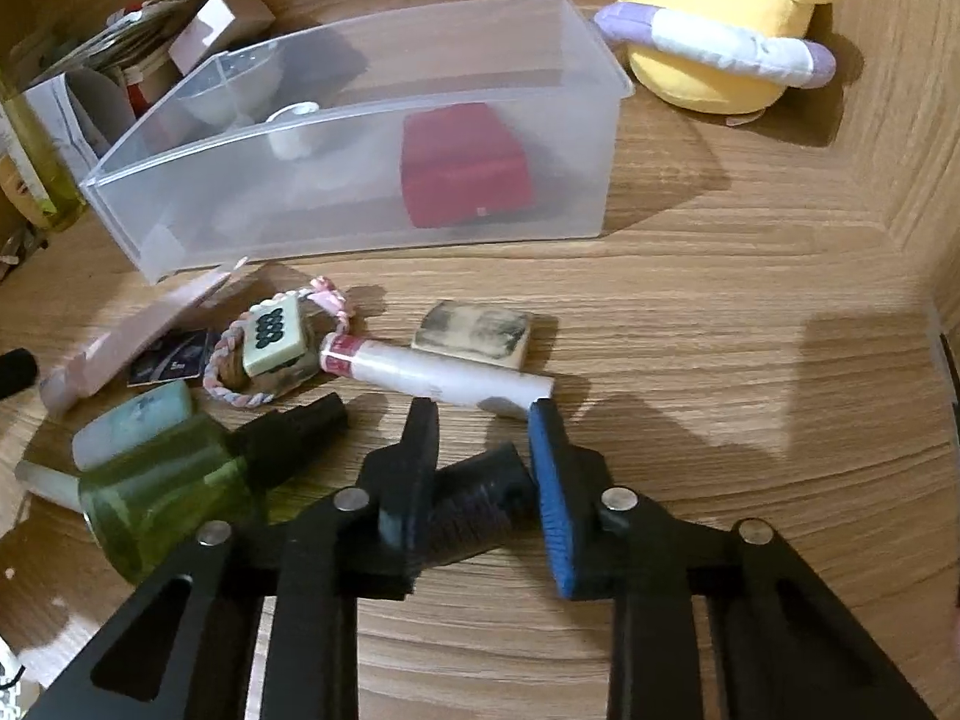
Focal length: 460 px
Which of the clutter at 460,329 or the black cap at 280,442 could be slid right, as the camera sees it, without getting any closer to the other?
the clutter

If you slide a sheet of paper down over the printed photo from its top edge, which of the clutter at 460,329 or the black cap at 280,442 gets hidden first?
the clutter

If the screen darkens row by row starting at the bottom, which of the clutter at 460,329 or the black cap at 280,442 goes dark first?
the black cap

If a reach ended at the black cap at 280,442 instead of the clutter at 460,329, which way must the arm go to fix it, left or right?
right

